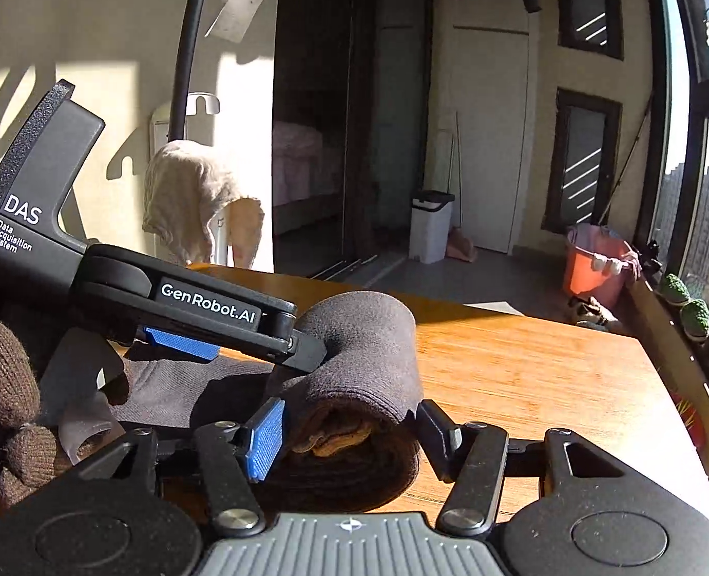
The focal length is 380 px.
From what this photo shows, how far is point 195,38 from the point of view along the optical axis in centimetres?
49.0

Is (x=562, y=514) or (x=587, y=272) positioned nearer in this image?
(x=562, y=514)

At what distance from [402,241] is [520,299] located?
0.83 m

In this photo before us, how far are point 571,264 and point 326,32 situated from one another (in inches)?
66.58

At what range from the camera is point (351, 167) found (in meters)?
1.74

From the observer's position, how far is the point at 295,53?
5.330 ft

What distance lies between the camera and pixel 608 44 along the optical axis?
1658 millimetres

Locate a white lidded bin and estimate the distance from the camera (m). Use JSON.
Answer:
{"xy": [430, 227], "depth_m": 2.067}

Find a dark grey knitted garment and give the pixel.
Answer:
(368, 358)

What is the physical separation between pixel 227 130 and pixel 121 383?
32.83 inches

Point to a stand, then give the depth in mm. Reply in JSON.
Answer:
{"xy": [185, 70], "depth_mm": 506}

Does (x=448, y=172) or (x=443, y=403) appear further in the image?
(x=448, y=172)

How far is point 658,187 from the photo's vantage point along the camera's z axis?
1.76 m

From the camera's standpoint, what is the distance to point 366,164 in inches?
68.12

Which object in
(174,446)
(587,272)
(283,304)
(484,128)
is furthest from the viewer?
(484,128)

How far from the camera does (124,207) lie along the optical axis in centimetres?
65.7

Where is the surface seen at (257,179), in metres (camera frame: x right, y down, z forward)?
(-0.260, -0.295, 0.984)

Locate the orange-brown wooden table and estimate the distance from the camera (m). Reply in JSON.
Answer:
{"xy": [527, 373], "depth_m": 0.303}

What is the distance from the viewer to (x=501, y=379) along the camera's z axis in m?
0.29

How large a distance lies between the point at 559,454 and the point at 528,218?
255.7 cm

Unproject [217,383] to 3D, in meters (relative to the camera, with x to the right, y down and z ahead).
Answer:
(-0.095, 0.065, 0.247)

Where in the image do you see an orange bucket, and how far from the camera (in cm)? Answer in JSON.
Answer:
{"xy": [596, 270], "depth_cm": 164.5}
